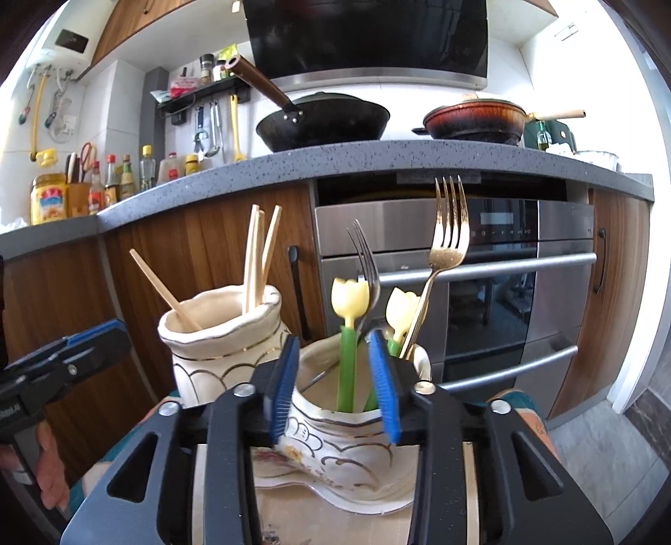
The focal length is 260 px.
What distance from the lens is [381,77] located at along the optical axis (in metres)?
0.73

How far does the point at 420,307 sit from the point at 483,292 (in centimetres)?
31.8

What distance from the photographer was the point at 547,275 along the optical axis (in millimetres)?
372

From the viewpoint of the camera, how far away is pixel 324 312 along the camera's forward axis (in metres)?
0.40

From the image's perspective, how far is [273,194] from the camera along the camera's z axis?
360 millimetres

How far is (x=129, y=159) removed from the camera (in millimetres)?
649

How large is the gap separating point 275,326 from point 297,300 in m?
0.24

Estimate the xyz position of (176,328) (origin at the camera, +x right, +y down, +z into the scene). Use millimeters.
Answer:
(-103, 33, 142)

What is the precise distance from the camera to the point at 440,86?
0.76 m

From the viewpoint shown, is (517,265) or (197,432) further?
(517,265)

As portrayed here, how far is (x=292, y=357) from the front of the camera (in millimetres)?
104

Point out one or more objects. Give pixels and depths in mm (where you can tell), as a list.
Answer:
- chopstick holder (218, 347): 116 mm
- gold fork (448, 235): 149 mm
- steel fork (365, 260)

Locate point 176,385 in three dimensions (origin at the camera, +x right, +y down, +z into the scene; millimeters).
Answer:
(-364, 247, 470)

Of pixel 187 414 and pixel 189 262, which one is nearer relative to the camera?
pixel 187 414

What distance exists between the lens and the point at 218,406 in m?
0.07

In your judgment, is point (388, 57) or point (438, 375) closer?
point (438, 375)

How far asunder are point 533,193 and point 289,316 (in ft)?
1.67

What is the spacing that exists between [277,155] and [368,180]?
0.558 feet
